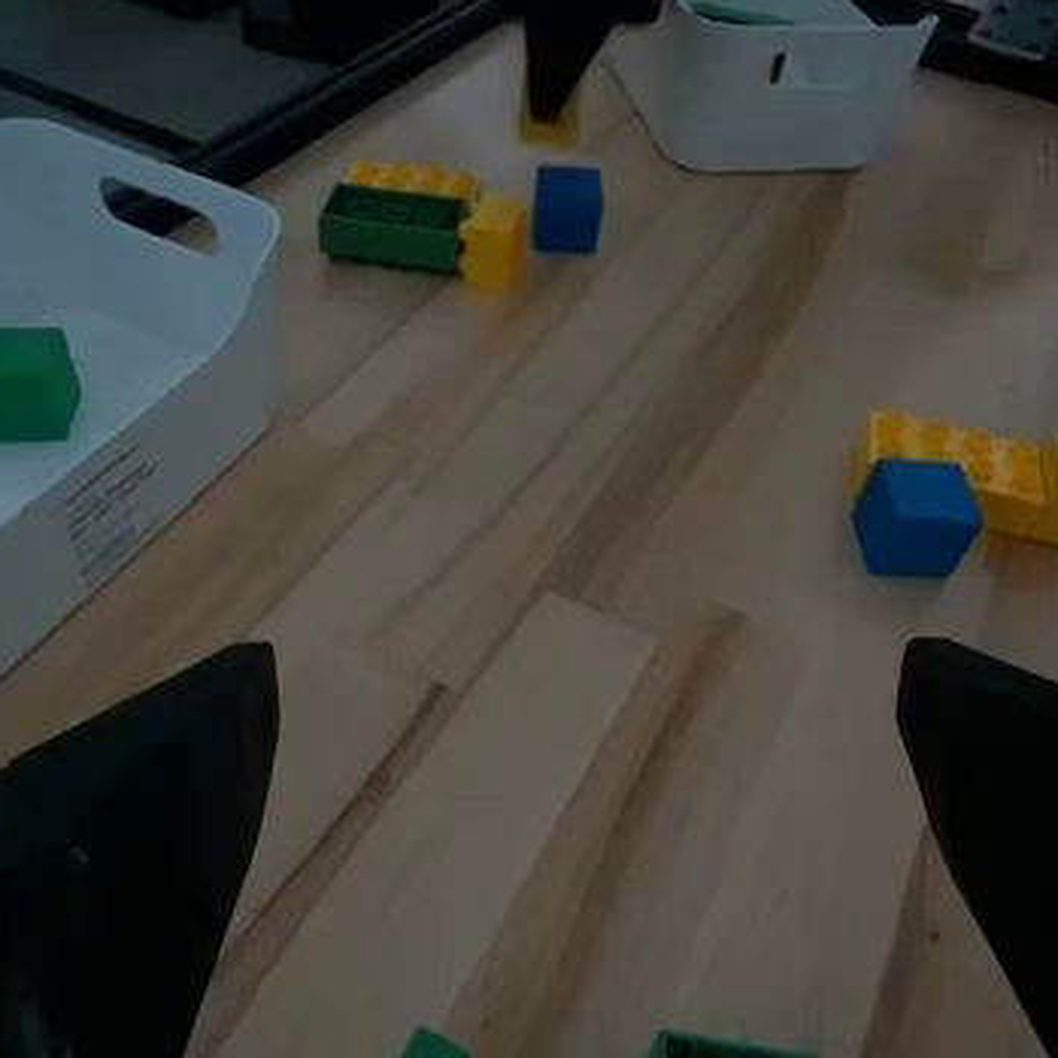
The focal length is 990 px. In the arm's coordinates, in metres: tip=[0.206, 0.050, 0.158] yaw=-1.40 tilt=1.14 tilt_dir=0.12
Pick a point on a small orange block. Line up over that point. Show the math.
Small orange block: pixel (492, 228)
Where the gripper would land: below the image
Error right in the image ~ -0.005 m
Error up in the image ~ 0.333 m
Image right, in the arm's axes = (cos(yaw), sin(yaw)) = (cos(-1.40), sin(-1.40)) = (0.170, -0.985)
Image up, in the arm's axes = (-sin(yaw), cos(yaw)) = (0.985, 0.170)
Move = error right * image right + error up * image up = -0.005 * (0.170, -0.985) + 0.333 * (0.985, 0.170) = (0.327, 0.062) m
Target = tip + move = (0.206, 0.050) + (0.327, 0.062) = (0.533, 0.112) m
Distance to move = sqrt(0.327**2 + 0.062**2) = 0.333 m
Lined up already (within 0.02 m)? 0.333 >= 0.02, so no
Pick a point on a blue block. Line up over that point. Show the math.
Blue block: pixel (917, 513)
Where the gripper would land: below the image
Error right in the image ~ 0.140 m
Error up in the image ~ 0.170 m
Image right, in the arm's axes = (cos(yaw), sin(yaw)) = (cos(-1.40), sin(-1.40)) = (0.170, -0.985)
Image up, in the arm's axes = (-sin(yaw), cos(yaw)) = (0.985, 0.170)
Move = error right * image right + error up * image up = 0.140 * (0.170, -0.985) + 0.170 * (0.985, 0.170) = (0.191, -0.109) m
Target = tip + move = (0.206, 0.050) + (0.191, -0.109) = (0.397, -0.059) m
Distance to move = sqrt(0.191**2 + (-0.109)**2) = 0.220 m
Lined up already (within 0.02 m)? 0.220 >= 0.02, so no
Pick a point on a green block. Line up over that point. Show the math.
Green block: pixel (13, 374)
Where the gripper would land: below the image
Error right in the image ~ -0.169 m
Error up in the image ~ 0.210 m
Image right, in the arm's axes = (cos(yaw), sin(yaw)) = (cos(-1.40), sin(-1.40)) = (0.170, -0.985)
Image up, in the arm's axes = (-sin(yaw), cos(yaw)) = (0.985, 0.170)
Move = error right * image right + error up * image up = -0.169 * (0.170, -0.985) + 0.210 * (0.985, 0.170) = (0.178, 0.202) m
Target = tip + move = (0.206, 0.050) + (0.178, 0.202) = (0.384, 0.252) m
Distance to move = sqrt(0.178**2 + 0.202**2) = 0.269 m
Lined up already (within 0.02 m)? 0.269 >= 0.02, so no
